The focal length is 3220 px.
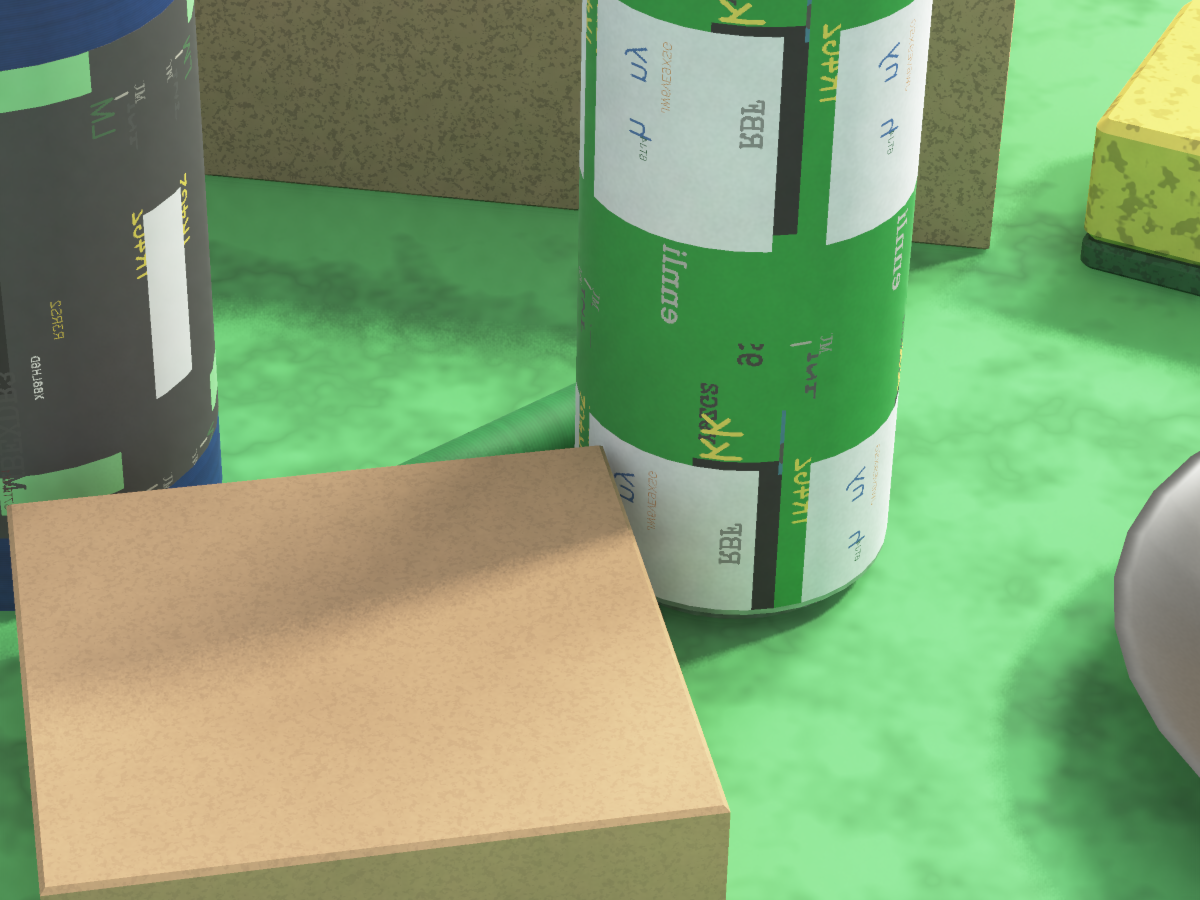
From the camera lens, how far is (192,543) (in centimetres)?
49.5

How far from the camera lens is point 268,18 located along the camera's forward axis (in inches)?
24.50

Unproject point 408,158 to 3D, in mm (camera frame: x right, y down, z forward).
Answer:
(-38, -57, 635)

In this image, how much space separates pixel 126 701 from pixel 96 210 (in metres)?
0.079

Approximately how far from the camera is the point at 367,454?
0.568 meters

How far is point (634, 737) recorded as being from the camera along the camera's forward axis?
0.460m

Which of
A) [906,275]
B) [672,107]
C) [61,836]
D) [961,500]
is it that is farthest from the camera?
[961,500]

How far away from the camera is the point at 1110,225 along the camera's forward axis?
61.5 centimetres

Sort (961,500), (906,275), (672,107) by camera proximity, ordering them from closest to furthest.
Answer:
(672,107)
(906,275)
(961,500)

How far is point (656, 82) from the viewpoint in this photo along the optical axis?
1.558 feet

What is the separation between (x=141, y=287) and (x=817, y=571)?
11.8 cm

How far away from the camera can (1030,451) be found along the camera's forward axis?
572 mm

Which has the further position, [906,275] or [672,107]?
[906,275]

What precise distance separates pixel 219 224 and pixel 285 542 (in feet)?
0.489

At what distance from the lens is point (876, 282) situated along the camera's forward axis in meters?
0.499

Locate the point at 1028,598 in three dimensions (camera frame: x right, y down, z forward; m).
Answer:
(0.071, 0.025, 0.538)

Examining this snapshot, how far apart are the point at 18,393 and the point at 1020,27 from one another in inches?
11.13

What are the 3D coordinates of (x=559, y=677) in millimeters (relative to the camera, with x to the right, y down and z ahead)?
(-6, 33, 470)

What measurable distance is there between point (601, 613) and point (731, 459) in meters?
0.040

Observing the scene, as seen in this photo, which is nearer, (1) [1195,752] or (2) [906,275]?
(1) [1195,752]

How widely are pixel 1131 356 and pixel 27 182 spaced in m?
0.218

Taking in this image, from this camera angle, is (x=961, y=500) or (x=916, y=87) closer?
(x=916, y=87)

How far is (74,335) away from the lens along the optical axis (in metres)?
0.504
